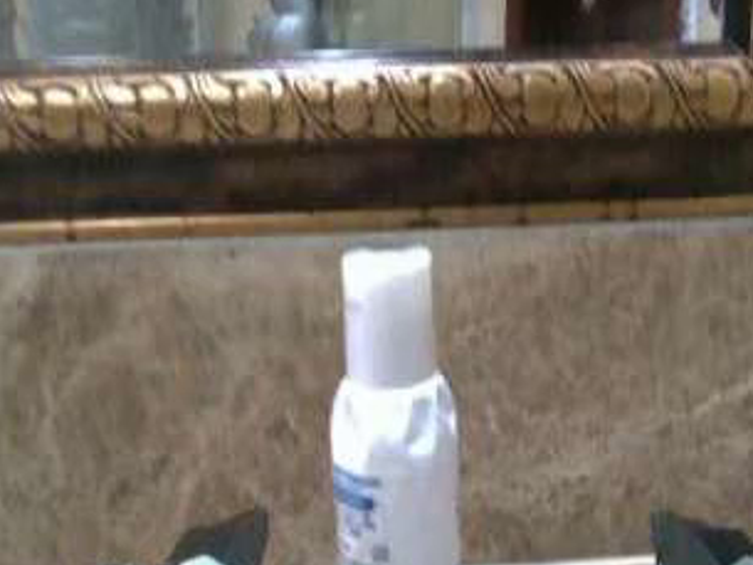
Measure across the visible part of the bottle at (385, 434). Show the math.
Real size ≈ 3.7 cm
Edges: (331, 436), (457, 433)
Size in the image = √((457 − 331)² + (436 − 433)²) = 126 px
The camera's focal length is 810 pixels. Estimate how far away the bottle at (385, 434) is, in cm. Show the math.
Distance from the camera = focal length × real size / size in the image = 810 × 3.7 / 126 = 23.8 cm
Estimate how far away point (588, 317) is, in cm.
36.5
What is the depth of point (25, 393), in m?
0.352
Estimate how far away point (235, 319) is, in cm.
35.4
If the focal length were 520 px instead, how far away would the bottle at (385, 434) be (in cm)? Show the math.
Distance from the camera = focal length × real size / size in the image = 520 × 3.7 / 126 = 15.3 cm
